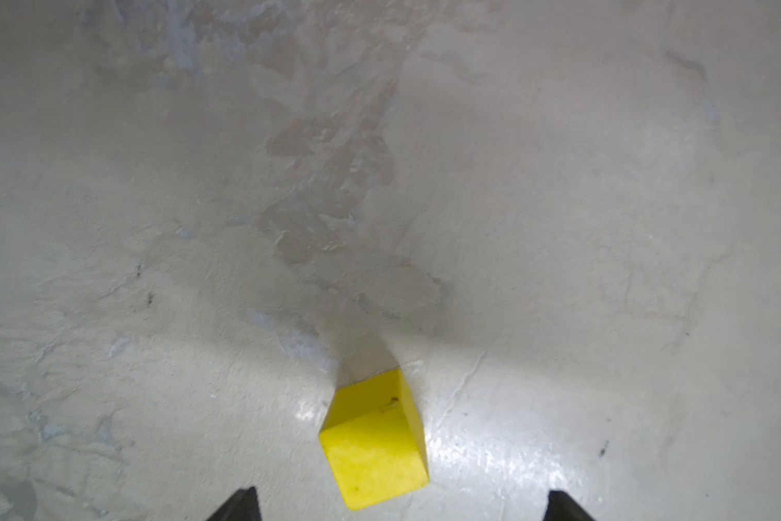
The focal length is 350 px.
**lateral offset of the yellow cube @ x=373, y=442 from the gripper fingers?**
Left: 0.008 m

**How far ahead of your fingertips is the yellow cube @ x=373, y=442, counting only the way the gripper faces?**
0.020 m

